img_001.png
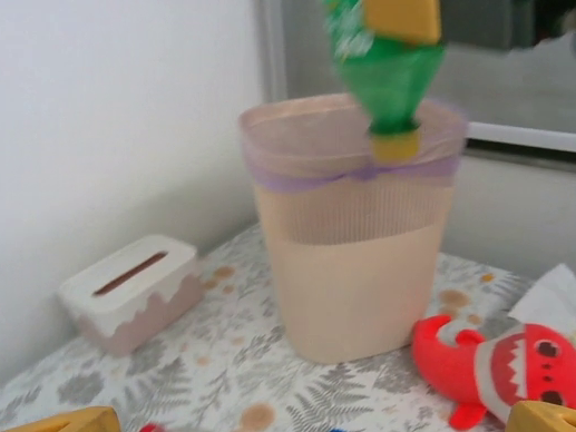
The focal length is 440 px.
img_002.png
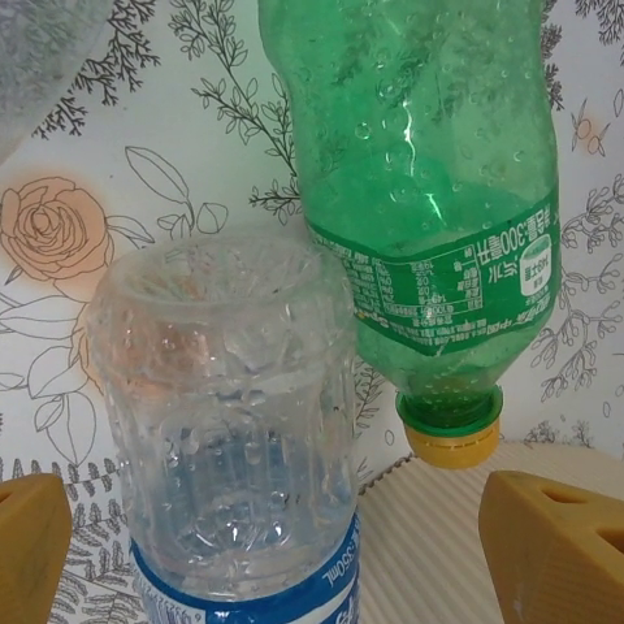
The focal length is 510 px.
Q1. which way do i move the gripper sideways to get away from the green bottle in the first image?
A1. left

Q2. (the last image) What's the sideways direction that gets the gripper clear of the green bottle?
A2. left

